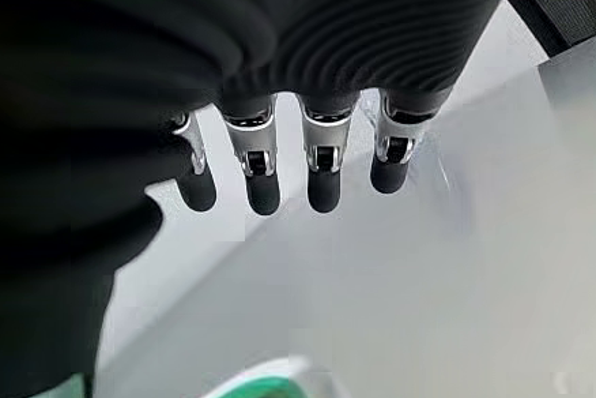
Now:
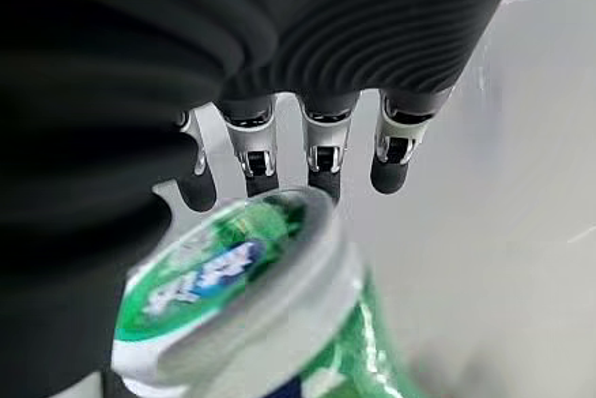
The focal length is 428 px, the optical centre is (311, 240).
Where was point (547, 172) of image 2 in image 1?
[529, 257]
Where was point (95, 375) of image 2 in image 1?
on the gripper
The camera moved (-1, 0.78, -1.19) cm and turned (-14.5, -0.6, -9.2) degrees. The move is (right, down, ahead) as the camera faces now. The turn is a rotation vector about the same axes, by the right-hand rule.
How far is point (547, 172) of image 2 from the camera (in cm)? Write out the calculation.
Same point in image 1: (529, 257)
Lens distortion: small
With the camera's turn undone = (529, 257) rotated by (14.5, 0.6, 9.2) degrees = (540, 184)
Disparity in y = 184 - 172 = 12 px
Pixels from centre = 184 - 240 = -56 px
Depth = (focal length * move down - pixels from centre * move ahead) / disparity = (428 * 0.78 - (-56) * (-1.19)) / 12 = (333.84 - 66.64) / 12 = 267.2 / 12 = 22.3 cm
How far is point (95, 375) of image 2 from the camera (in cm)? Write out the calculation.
Same point in image 1: it moves with the camera, so can't triangulate
Depth: about 7.0 cm
